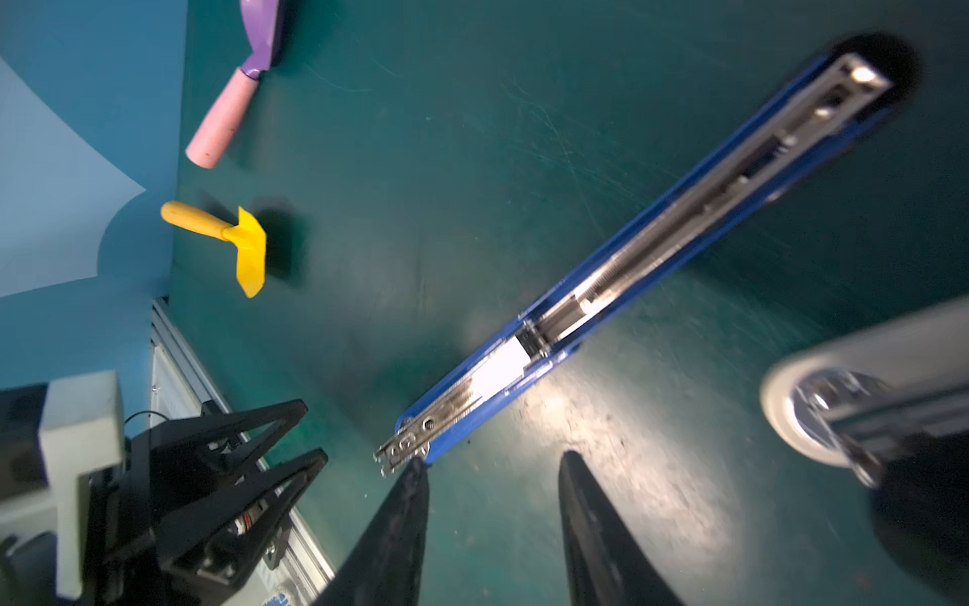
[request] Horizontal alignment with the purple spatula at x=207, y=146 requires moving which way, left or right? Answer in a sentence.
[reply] To center on the purple spatula at x=207, y=146, the arm must translate left.
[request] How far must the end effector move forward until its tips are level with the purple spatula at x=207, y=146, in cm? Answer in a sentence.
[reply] In the gripper's forward direction, the gap from the tips to the purple spatula at x=207, y=146 measures 28.4 centimetres.
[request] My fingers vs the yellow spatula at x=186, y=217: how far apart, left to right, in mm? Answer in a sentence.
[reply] The sideways correction needed to align the end effector with the yellow spatula at x=186, y=217 is 322 millimetres to the left.
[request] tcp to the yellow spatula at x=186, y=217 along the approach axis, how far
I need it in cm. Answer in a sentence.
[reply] In the gripper's forward direction, the gap from the tips to the yellow spatula at x=186, y=217 measures 29.6 centimetres.
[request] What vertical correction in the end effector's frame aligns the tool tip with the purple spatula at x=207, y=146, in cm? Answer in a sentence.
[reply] The up/down move of the end effector in its own frame that lines it up with the purple spatula at x=207, y=146 is 4.5 centimetres up.
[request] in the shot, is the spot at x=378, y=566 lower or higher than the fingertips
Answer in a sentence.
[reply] In the shot, the spot at x=378, y=566 appears lower than the fingertips.
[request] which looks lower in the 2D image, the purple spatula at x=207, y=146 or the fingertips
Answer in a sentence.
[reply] The fingertips are lower in the 2D image.
